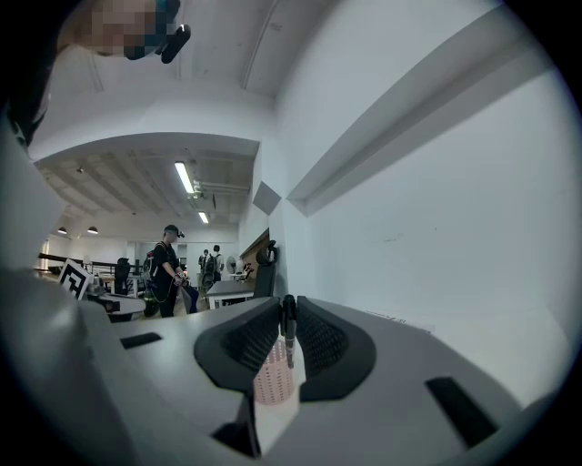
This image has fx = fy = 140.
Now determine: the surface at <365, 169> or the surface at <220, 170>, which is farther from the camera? surface at <220, 170>
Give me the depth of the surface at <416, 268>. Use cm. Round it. 37
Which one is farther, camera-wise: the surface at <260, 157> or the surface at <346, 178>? surface at <260, 157>
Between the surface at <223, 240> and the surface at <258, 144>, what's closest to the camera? surface at <258, 144>
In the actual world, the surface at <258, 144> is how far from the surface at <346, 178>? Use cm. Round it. 100
